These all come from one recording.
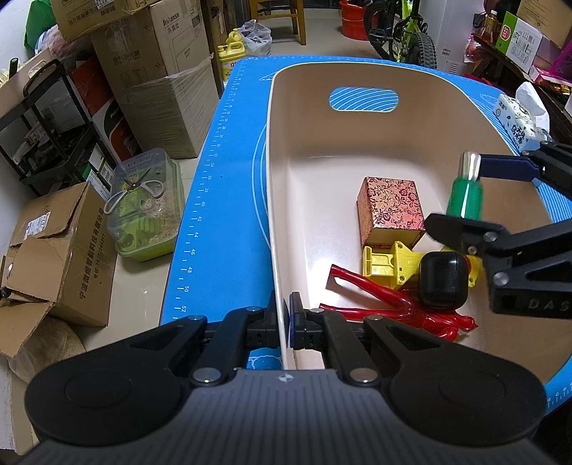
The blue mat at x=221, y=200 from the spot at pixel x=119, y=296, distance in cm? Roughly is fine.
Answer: 66
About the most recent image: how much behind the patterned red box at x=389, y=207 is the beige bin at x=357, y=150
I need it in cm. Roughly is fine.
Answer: 8
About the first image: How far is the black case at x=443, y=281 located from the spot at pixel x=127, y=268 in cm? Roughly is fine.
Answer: 86
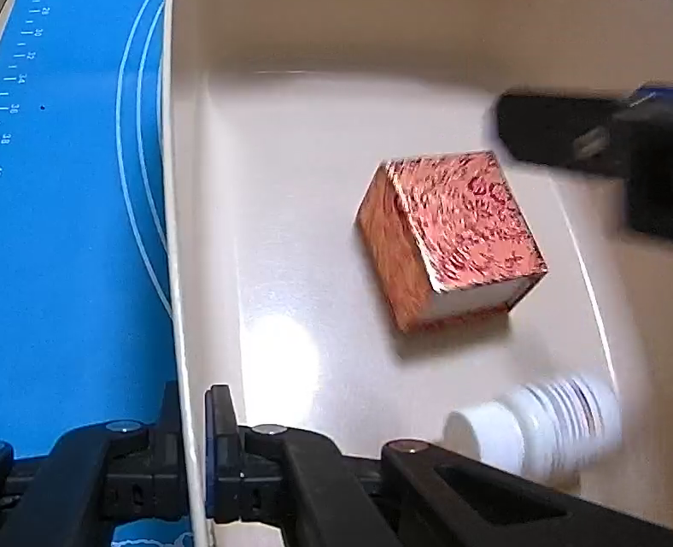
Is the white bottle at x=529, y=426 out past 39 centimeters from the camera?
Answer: No
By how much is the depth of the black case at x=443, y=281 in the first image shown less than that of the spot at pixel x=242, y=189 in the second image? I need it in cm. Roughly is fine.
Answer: 9
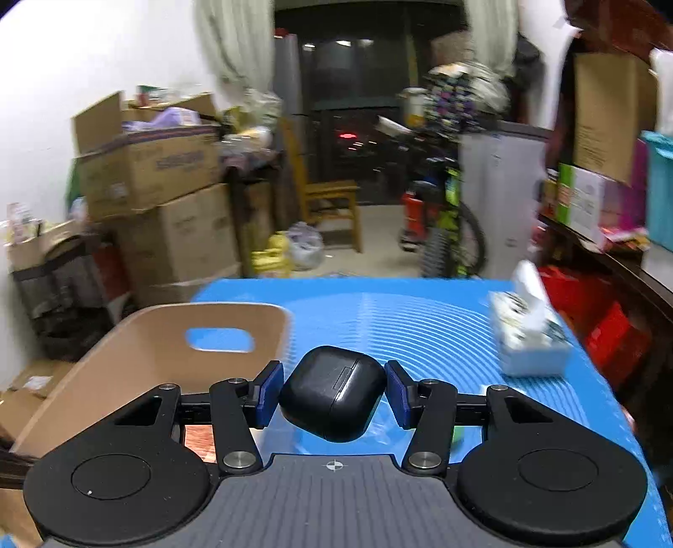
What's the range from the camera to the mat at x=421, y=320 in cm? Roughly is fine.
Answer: 48
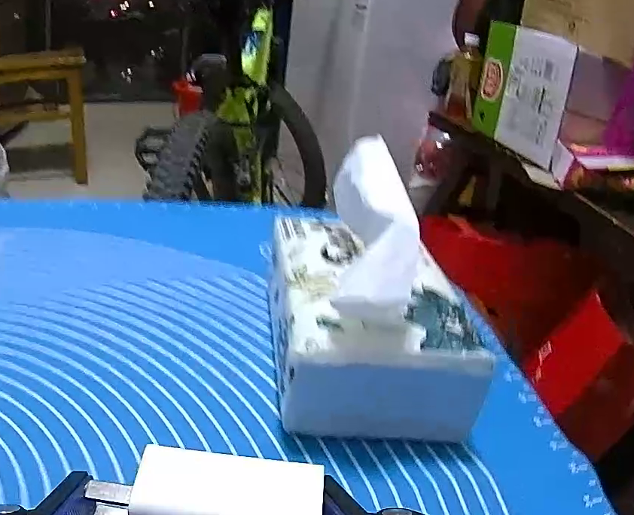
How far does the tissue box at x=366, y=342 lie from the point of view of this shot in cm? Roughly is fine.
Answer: 23
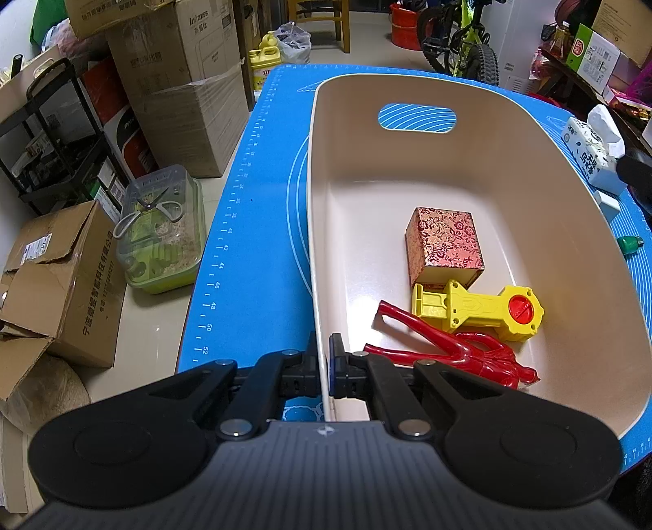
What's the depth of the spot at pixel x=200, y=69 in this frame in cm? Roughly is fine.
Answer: 68
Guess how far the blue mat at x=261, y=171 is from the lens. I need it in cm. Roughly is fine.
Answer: 33
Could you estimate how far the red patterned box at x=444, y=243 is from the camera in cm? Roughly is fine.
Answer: 23
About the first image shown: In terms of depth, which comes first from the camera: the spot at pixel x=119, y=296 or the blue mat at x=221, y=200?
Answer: blue mat at x=221, y=200
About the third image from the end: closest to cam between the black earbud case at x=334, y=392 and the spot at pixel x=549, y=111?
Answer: black earbud case at x=334, y=392
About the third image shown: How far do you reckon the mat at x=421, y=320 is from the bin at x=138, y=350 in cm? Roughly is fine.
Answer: 40
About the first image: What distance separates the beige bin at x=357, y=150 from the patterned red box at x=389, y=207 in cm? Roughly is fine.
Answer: 12
